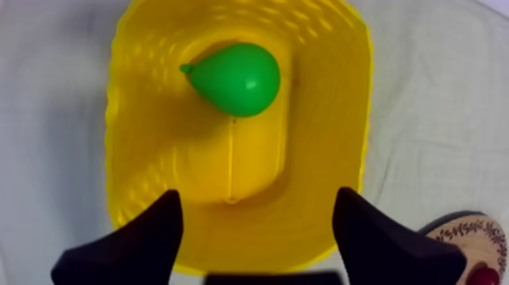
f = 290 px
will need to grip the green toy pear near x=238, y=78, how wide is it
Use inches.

2.8 in

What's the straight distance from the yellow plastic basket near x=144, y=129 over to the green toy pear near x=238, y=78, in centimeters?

9.0 cm

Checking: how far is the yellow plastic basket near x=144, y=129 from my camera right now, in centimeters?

23.5 cm

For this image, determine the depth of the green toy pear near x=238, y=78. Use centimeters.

22.8 cm

